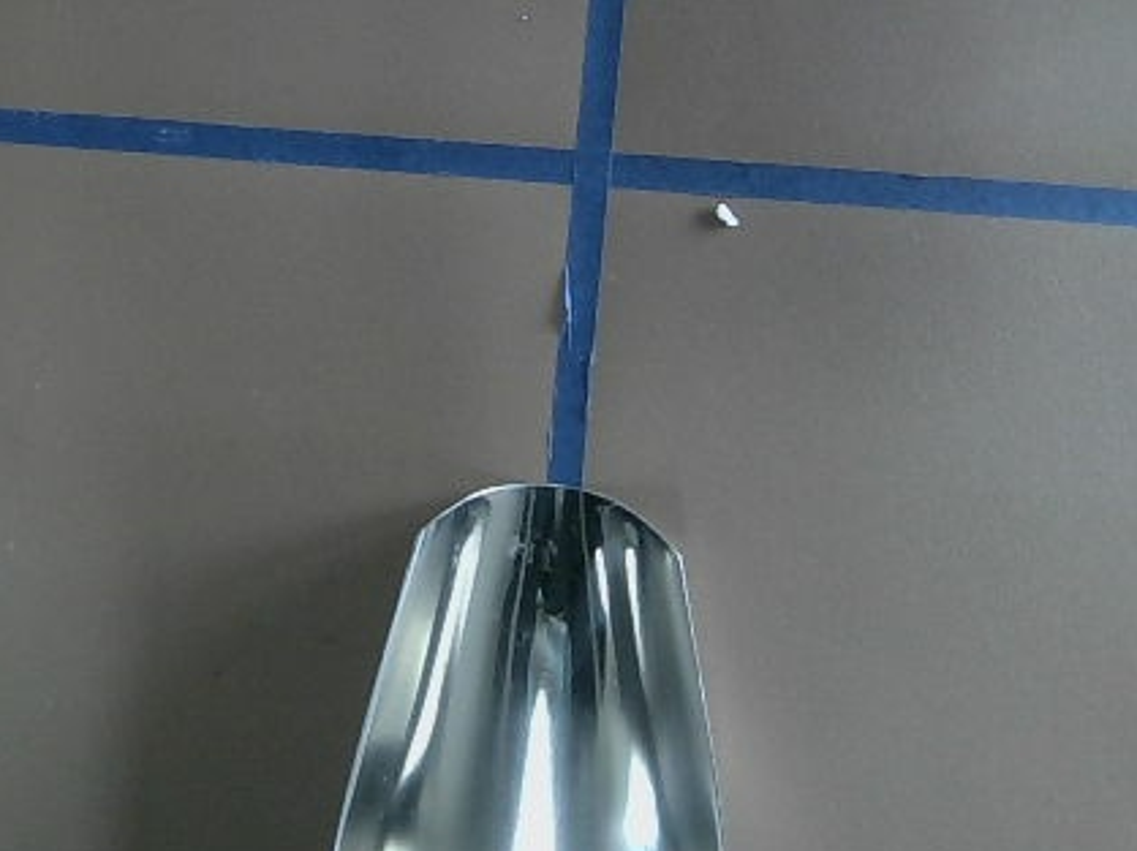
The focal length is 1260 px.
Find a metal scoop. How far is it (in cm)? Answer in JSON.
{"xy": [531, 833], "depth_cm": 32.8}
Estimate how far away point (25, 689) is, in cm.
36.1
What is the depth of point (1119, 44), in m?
0.349
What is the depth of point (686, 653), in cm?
33.9
